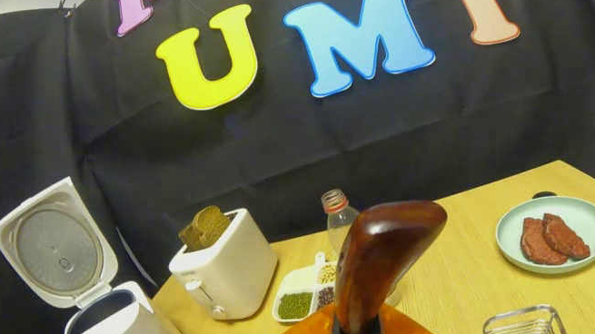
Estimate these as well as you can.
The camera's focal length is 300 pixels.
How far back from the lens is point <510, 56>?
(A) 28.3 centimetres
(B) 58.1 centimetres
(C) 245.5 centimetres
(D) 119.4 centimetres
B

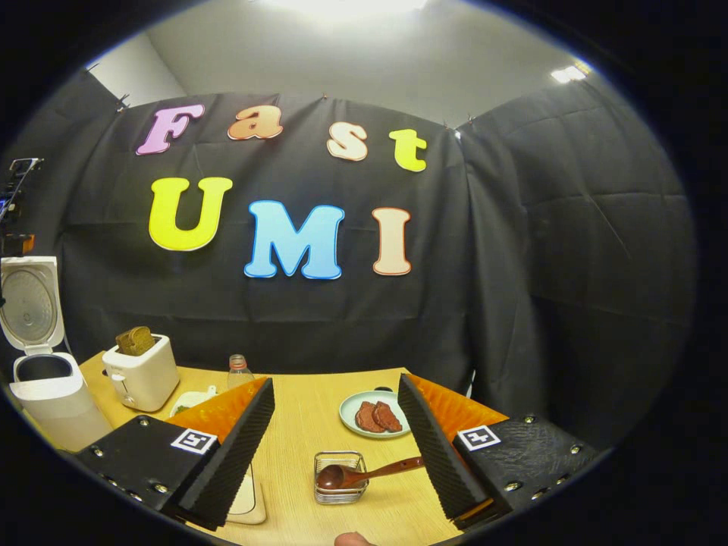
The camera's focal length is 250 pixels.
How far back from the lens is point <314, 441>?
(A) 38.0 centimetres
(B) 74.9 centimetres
A

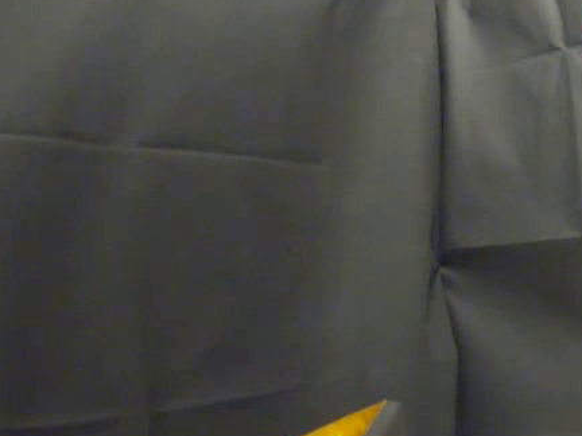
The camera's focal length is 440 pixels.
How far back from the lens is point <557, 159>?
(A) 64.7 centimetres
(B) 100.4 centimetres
A

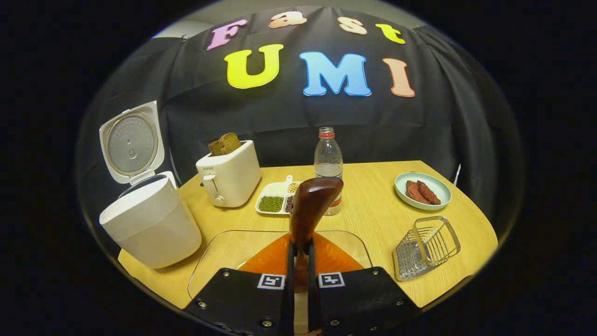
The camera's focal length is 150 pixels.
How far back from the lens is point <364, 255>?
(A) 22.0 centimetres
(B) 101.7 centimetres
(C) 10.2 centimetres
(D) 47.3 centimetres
A

